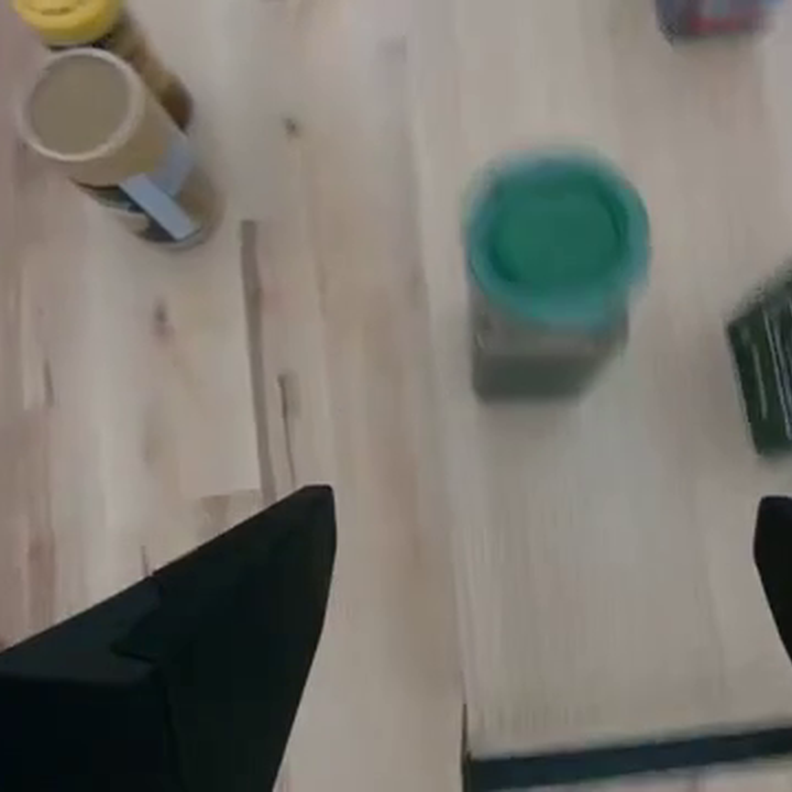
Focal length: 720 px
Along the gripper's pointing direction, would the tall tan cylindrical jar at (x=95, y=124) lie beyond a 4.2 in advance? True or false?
true

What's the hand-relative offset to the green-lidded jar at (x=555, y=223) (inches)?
right: 0.2, up: 1.4 and forward: 3.0

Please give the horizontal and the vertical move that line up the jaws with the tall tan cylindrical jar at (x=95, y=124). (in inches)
left: 7.6 and up: 2.4

